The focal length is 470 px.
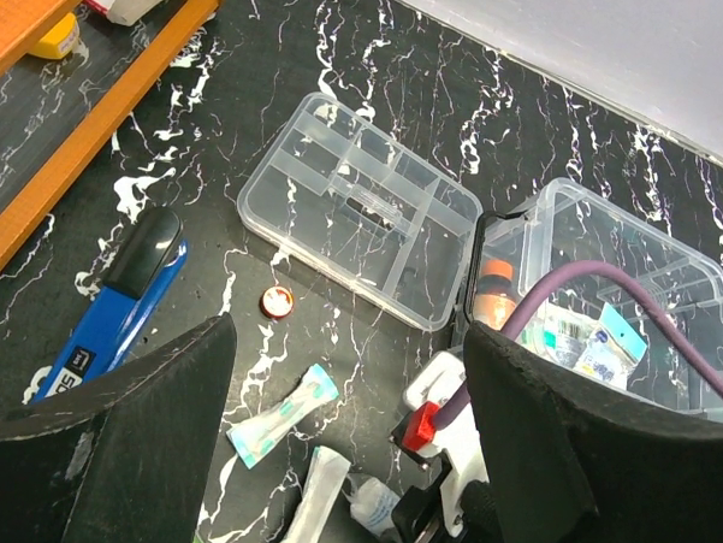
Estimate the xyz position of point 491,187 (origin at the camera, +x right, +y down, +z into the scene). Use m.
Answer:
(0.143, -0.093, 0.522)

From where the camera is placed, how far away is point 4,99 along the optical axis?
340 millimetres

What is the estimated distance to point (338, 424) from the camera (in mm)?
369

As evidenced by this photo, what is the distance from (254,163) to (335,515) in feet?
0.960

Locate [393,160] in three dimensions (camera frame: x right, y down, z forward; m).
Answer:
(0.032, -0.108, 0.464)

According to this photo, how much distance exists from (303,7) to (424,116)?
17.1 centimetres

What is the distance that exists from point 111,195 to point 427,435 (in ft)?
0.965

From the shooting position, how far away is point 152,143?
14.95 inches

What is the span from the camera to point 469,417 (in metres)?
0.218

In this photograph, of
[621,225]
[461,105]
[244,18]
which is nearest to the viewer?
[621,225]

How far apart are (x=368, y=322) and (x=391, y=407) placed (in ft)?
0.241

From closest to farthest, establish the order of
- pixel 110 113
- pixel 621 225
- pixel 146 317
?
pixel 146 317 → pixel 110 113 → pixel 621 225

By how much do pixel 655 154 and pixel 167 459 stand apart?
2.523ft

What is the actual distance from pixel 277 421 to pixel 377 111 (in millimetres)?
321

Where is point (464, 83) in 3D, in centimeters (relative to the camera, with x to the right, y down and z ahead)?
(12.2, -22.2, 56.0)

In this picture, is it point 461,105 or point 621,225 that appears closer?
point 621,225

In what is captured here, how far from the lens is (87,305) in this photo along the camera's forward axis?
0.323 meters

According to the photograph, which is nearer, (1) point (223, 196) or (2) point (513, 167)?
(1) point (223, 196)

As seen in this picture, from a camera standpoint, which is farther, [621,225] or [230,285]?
[621,225]

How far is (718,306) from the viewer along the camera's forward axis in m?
0.425

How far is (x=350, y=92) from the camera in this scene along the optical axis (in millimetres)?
484

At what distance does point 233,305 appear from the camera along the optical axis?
36.5 cm

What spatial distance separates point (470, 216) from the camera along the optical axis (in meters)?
0.494
